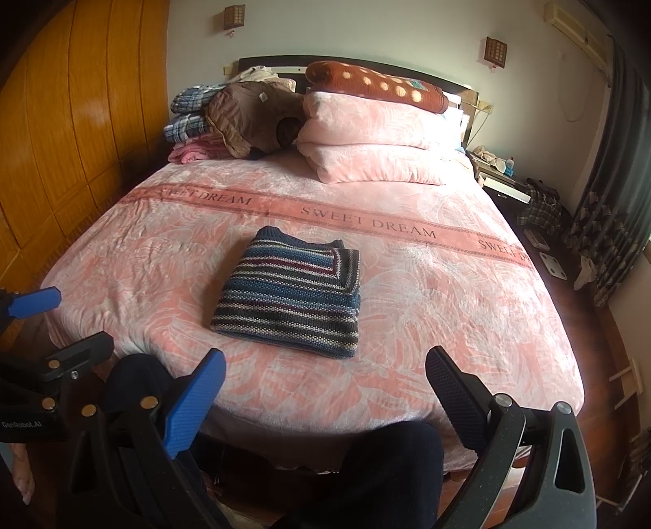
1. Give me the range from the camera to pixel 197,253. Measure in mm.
I'd say 557 mm.
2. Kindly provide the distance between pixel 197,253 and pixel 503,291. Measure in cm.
Roughly 82.0 cm.
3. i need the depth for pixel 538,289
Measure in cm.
I'd estimate 60.5 cm.
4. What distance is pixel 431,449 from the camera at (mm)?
Its depth is about 268 mm.
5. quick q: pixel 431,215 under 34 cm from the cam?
no
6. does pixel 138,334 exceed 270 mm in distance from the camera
yes
